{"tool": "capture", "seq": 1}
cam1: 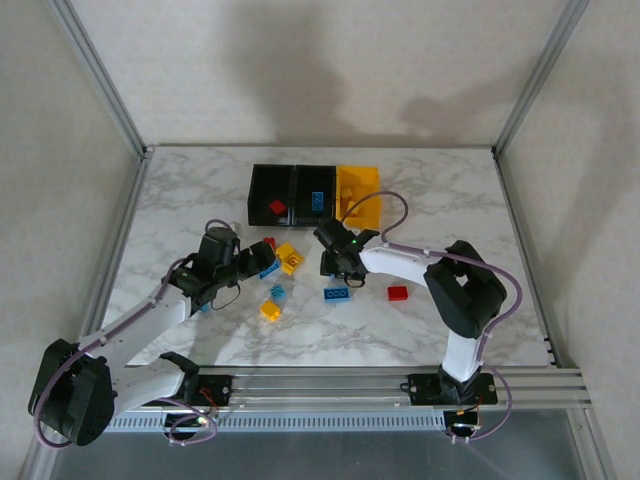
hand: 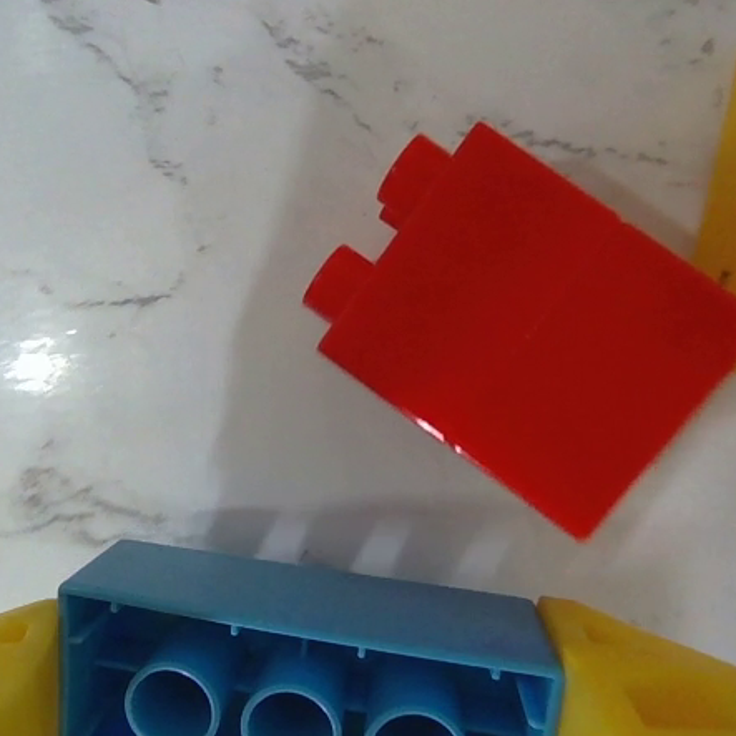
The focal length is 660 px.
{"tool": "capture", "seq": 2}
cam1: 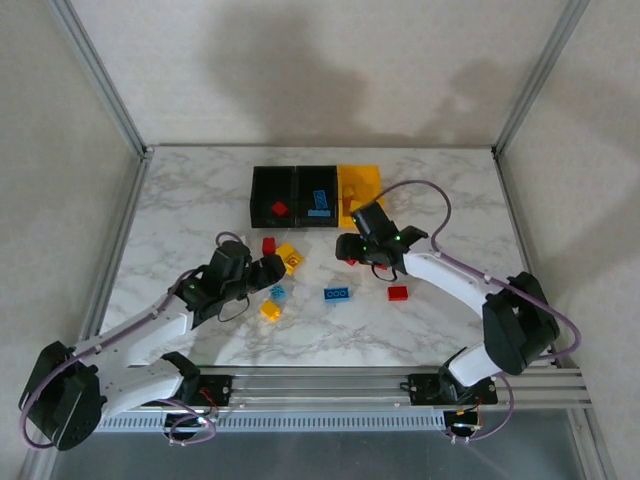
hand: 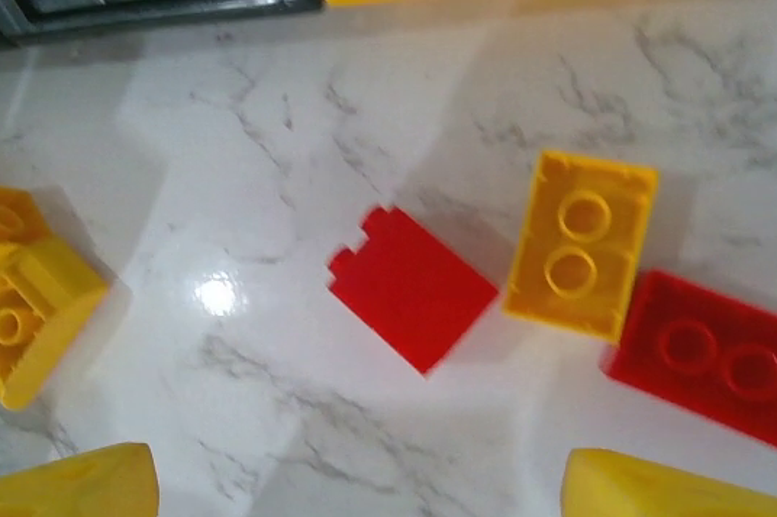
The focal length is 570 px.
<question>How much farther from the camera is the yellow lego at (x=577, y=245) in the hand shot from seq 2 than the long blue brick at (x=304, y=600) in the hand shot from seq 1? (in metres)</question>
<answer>0.068</answer>
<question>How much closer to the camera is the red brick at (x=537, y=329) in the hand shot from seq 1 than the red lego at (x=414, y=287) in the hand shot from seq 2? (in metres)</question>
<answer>0.087</answer>
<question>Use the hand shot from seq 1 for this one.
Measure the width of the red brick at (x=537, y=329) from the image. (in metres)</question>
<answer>0.042</answer>
